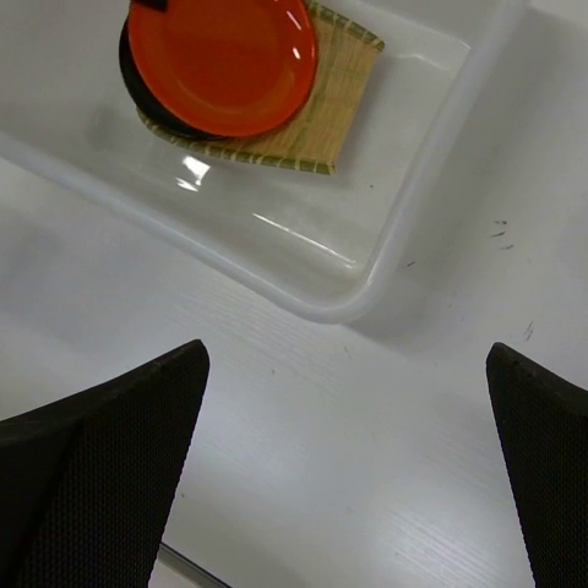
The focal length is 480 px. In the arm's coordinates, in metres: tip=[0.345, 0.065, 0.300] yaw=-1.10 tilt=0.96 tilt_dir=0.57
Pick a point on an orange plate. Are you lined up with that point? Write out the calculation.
Orange plate: at (227, 64)
Where the gripper would land if lowered straight down: (405, 338)
Offset right in the image ≈ -0.149 m
Offset up in the image ≈ 0.238 m
Image right, in the arm's axes = (cos(yaw), sin(yaw)) = (cos(-1.10), sin(-1.10)) = (0.454, -0.891)
Image up, in the arm's axes = (-sin(yaw), cos(yaw)) = (0.891, 0.454)
Move = offset right × image right + offset up × image up = -0.149 × (0.454, -0.891) + 0.238 × (0.891, 0.454) = (0.144, 0.241) m
Target = tip + move = (0.345, 0.065) + (0.144, 0.241) = (0.489, 0.306) m
Length of the move = √(0.144² + 0.241²) = 0.281 m
Lined up (within 0.02 m)? 0.281 ≥ 0.02, so no
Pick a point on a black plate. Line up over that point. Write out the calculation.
Black plate: at (146, 101)
Where the gripper would land if lowered straight down: (405, 338)
Offset right in the image ≈ -0.215 m
Offset up in the image ≈ 0.202 m
Image right, in the arm's axes = (cos(yaw), sin(yaw)) = (cos(-1.10), sin(-1.10)) = (0.454, -0.891)
Image up, in the arm's axes = (-sin(yaw), cos(yaw)) = (0.891, 0.454)
Move = offset right × image right + offset up × image up = -0.215 × (0.454, -0.891) + 0.202 × (0.891, 0.454) = (0.082, 0.283) m
Target = tip + move = (0.345, 0.065) + (0.082, 0.283) = (0.427, 0.348) m
Length of the move = √(0.082² + 0.283²) = 0.295 m
Already lined up (within 0.02 m)? 0.295 ≥ 0.02, so no
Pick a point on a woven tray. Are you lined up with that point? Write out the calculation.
Woven tray: at (306, 146)
Where the gripper would land if lowered straight down: (405, 338)
Offset right in the image ≈ -0.081 m
Offset up in the image ≈ 0.166 m
Image right, in the arm's axes = (cos(yaw), sin(yaw)) = (cos(-1.10), sin(-1.10)) = (0.454, -0.891)
Image up, in the arm's axes = (-sin(yaw), cos(yaw)) = (0.891, 0.454)
Move = offset right × image right + offset up × image up = -0.081 × (0.454, -0.891) + 0.166 × (0.891, 0.454) = (0.111, 0.148) m
Target = tip + move = (0.345, 0.065) + (0.111, 0.148) = (0.456, 0.213) m
Length of the move = √(0.111² + 0.148²) = 0.185 m
Lined up (within 0.02 m)? 0.185 ≥ 0.02, so no
